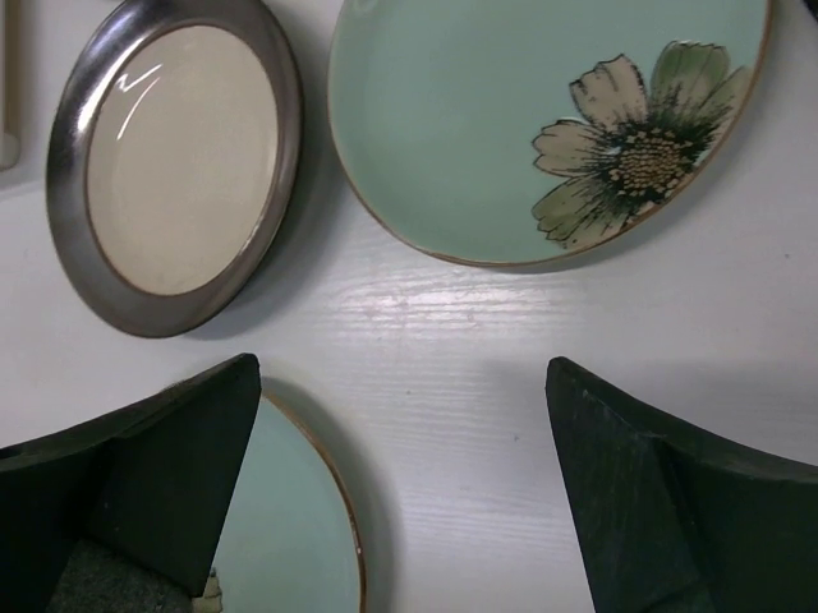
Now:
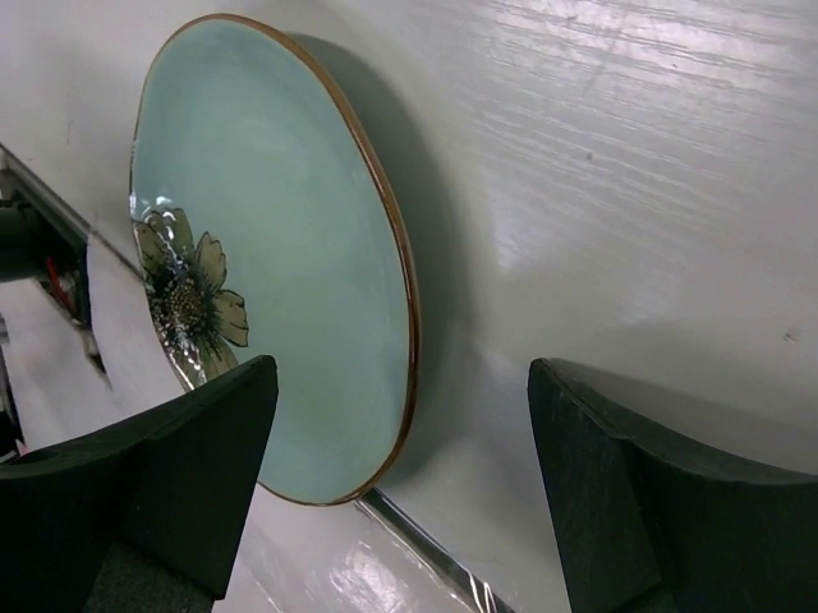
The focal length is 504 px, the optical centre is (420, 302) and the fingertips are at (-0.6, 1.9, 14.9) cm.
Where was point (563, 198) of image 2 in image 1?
[404, 415]
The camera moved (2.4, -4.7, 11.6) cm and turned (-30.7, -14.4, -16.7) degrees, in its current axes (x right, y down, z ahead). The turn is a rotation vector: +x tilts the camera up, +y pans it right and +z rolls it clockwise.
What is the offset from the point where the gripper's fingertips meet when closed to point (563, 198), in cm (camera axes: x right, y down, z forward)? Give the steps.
Match in image 1: (404, 415)
Lens distortion: small
Corrected for the turn = (404, 415) rotated by (30.7, 14.4, 16.7) degrees = (543, 150)
Parallax in y = 150 - 198 = -48 px
Pixels from centre = 150 - 302 = -152 px
Depth = (focal length · move down - pixels from centre · move ahead) / parallax = (504 · (-4.7) - (-152) · 11.6) / (-48) = (-2368.8 - (-1763.2)) / (-48) = -605.6 / (-48) = 12.6 cm
Right of the camera = (x - centre x) · depth / focal length = (563 - 420) · 12.6 / 504 = 3.6 cm
Down from the camera = (y - centre y) · depth / focal length = (198 - 302) · 12.6 / 504 = -2.6 cm
Offset = (right, down, depth) - fingertips = (3.6, -2.6, 12.6) - (-0.6, 1.9, 14.9) = (4.2, -4.5, -2.3) cm
If I closed now, would that point be between the fingertips? no
